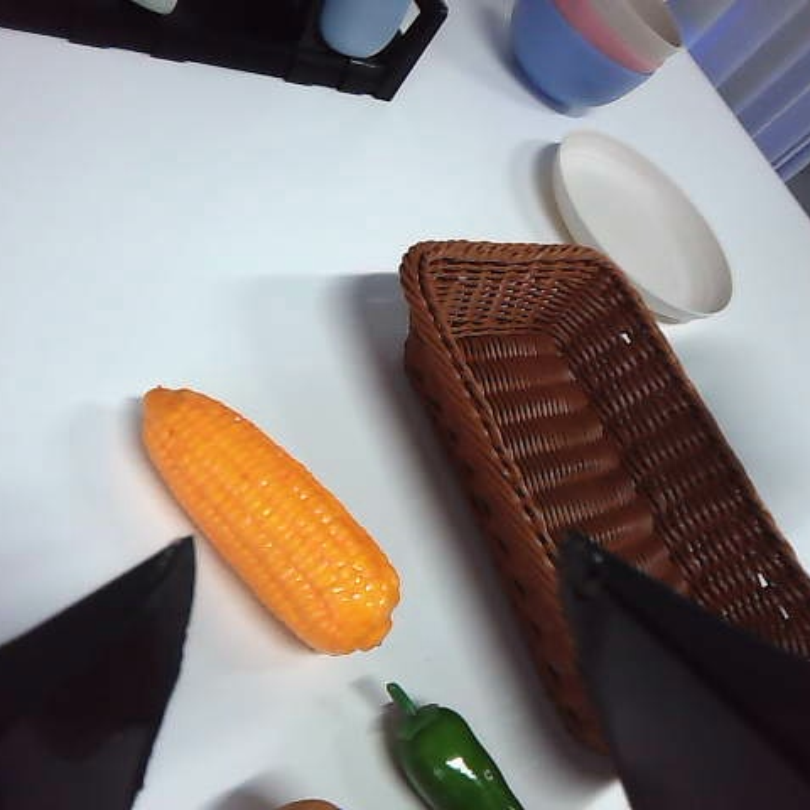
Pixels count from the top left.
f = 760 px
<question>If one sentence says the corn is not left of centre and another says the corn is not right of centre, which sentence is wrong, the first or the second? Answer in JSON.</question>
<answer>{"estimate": "the first"}</answer>
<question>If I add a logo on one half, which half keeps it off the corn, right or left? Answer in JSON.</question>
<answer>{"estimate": "right"}</answer>
